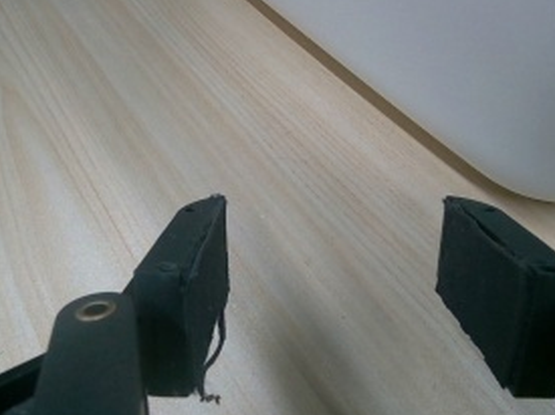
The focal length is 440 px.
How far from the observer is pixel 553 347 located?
0.07 metres

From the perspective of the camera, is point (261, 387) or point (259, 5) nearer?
point (261, 387)

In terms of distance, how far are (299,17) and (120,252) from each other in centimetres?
11.0

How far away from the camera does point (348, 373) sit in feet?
0.39

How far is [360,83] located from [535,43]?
82mm

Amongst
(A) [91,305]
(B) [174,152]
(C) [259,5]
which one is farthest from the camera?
(C) [259,5]

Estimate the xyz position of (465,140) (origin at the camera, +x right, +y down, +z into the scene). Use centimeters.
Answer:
(5.8, -2.1, 13.3)

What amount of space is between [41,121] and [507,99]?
17.3cm

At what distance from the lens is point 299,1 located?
162 millimetres

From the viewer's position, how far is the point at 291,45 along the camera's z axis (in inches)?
7.43

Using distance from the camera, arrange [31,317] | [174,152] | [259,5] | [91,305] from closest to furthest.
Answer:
[91,305] < [31,317] < [174,152] < [259,5]

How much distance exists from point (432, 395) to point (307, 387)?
3.3 cm

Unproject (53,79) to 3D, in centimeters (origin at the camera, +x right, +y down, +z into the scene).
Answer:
(-9.9, -5.7, 19.6)

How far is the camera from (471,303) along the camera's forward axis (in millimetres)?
80

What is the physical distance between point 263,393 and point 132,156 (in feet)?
0.33

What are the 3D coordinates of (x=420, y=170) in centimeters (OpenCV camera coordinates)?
(4.9, -1.3, 14.9)

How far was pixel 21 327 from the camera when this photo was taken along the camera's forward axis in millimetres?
138

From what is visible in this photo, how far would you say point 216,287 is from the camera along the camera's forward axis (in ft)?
0.29

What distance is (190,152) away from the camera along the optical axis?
0.542ft

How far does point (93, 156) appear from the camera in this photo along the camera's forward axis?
0.17m

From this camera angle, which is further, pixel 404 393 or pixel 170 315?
pixel 404 393

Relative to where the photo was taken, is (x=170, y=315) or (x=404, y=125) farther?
(x=404, y=125)

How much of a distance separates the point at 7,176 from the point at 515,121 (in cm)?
17.6
